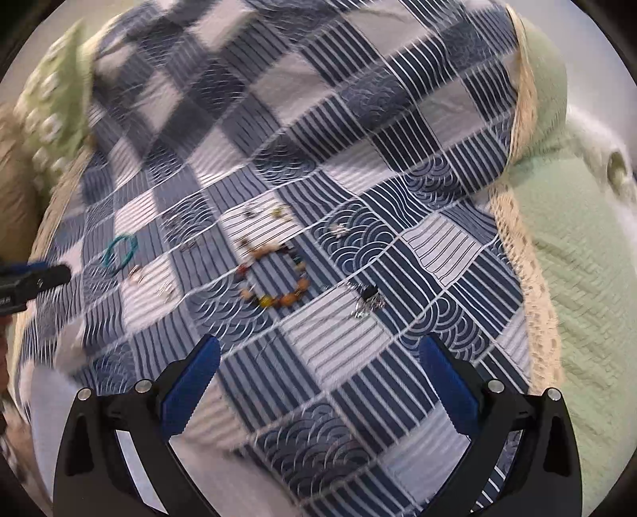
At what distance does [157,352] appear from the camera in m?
0.19

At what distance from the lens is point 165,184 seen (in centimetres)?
30.7

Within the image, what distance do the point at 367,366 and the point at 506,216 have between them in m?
0.25

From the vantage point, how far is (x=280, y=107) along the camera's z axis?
26.1cm

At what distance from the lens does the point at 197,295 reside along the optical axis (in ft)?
0.72

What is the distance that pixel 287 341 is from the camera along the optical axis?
0.20 metres

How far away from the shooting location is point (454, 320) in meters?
0.19

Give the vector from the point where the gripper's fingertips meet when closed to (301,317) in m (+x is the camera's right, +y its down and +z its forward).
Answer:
(-0.014, 0.010, 0.083)

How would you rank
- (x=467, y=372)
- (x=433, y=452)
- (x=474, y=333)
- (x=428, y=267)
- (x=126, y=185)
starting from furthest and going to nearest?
(x=126, y=185), (x=428, y=267), (x=474, y=333), (x=433, y=452), (x=467, y=372)

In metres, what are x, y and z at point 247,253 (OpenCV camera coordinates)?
(-0.071, -0.011, 0.246)

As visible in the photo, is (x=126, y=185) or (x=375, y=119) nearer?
(x=375, y=119)

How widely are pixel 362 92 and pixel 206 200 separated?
9.31 inches

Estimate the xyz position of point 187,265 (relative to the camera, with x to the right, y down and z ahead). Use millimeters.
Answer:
(-139, 1, 237)

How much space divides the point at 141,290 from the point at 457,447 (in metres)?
0.35

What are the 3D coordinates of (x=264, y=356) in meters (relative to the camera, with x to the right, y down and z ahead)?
(-0.044, 0.077, 0.193)

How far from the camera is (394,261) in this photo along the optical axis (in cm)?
23.5

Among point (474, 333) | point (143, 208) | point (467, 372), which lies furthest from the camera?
point (143, 208)

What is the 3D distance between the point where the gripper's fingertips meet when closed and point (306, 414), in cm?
9.2

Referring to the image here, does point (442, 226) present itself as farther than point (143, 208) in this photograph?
No

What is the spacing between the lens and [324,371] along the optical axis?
18.7 centimetres

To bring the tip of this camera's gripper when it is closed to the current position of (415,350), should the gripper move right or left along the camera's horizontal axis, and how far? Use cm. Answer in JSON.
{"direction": "right", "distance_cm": 8.4}

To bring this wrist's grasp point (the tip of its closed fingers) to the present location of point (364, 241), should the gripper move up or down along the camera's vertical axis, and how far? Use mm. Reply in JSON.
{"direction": "up", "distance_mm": 61}

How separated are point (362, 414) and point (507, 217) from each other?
0.907ft

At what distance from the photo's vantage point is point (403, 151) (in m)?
0.28

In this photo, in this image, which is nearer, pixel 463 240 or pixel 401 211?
pixel 463 240

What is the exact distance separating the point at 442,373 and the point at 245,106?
34.2cm

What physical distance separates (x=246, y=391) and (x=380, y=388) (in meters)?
0.11
